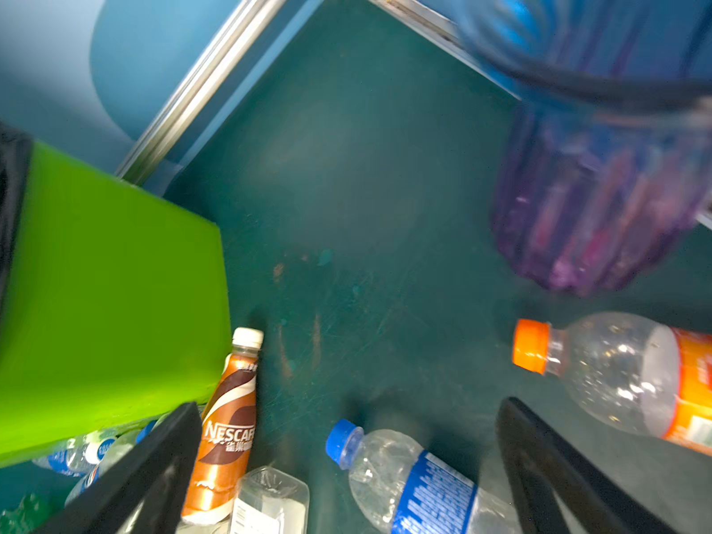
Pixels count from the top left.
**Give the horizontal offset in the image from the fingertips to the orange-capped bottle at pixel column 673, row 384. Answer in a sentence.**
The lateral move that lines the hand up with the orange-capped bottle at pixel column 673, row 384 is 0.168 metres right.

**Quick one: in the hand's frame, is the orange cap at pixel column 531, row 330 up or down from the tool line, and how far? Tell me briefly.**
Go 0.046 metres down.

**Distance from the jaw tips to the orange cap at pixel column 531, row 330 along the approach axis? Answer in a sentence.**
The approach depth from the fingertips to the orange cap at pixel column 531, row 330 is about 0.089 metres.

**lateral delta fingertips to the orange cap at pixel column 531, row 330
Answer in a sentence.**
With respect to the gripper tips, the lateral displacement of the orange cap at pixel column 531, row 330 is 0.127 metres right.

